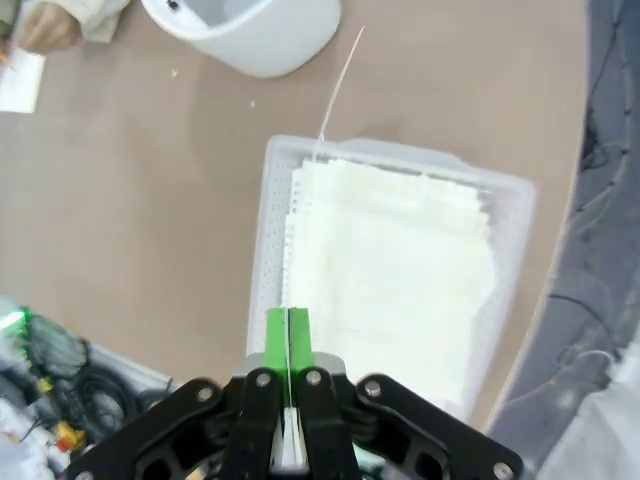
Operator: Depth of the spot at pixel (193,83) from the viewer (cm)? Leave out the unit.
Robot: 35.1
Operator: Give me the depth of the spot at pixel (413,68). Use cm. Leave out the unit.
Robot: 31.1
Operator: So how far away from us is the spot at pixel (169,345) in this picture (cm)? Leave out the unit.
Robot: 42.8
